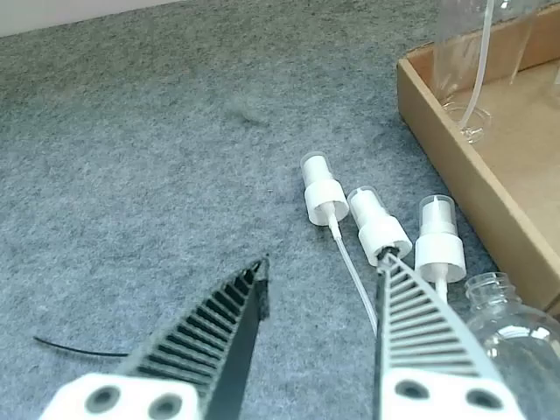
### How far into the scene is the point at x=351, y=329, counting from the camera?
19.4 cm

### Distance of the point at x=501, y=362 from the lens?
15.7 cm

### Is the gap between the camera and the point at x=17, y=52 smaller than 20 cm? True or false?
false

### Find the distance between the point at x=290, y=395 and the camera.
18.4 cm

### What's the range from the camera to the point at x=44, y=318?
23.4 cm

